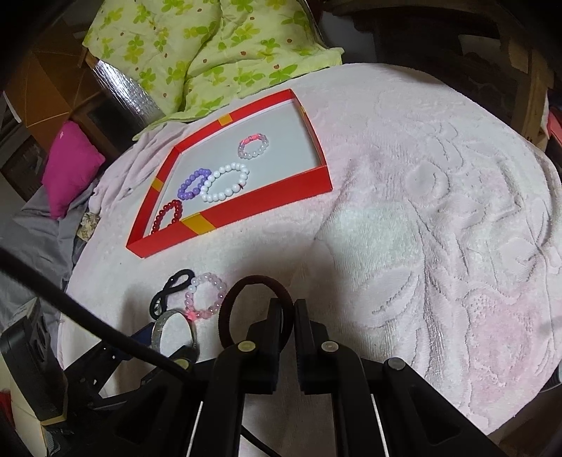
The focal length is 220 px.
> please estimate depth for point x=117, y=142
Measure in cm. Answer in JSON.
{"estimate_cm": 72.7}
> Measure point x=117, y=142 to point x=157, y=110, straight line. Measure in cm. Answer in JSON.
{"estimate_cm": 25.7}
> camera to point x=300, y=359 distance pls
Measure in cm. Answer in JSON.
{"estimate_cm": 7.6}
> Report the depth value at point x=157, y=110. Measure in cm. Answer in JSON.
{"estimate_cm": 75.4}
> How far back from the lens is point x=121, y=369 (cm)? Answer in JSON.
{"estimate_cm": 18.2}
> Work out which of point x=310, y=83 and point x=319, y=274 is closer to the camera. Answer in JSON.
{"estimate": "point x=319, y=274"}
